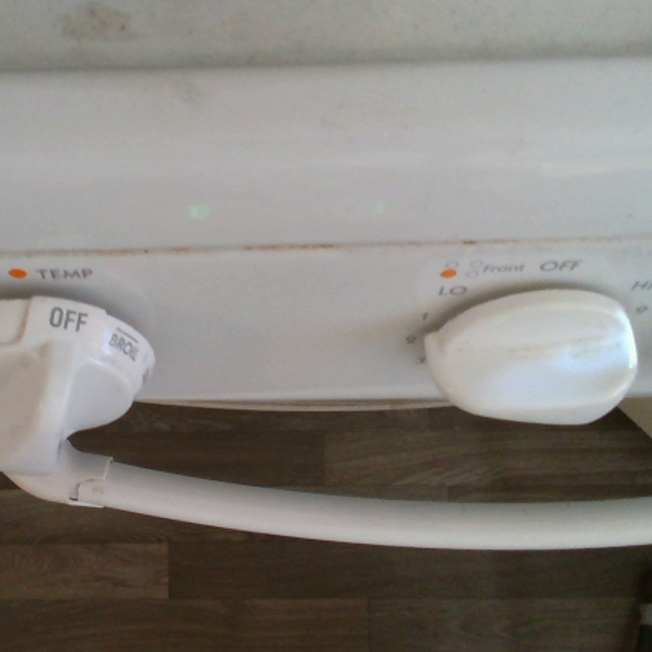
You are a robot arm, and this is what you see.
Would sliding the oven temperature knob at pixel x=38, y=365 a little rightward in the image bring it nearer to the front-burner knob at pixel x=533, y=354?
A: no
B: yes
B
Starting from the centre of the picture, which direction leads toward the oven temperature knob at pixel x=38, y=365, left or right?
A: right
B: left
B
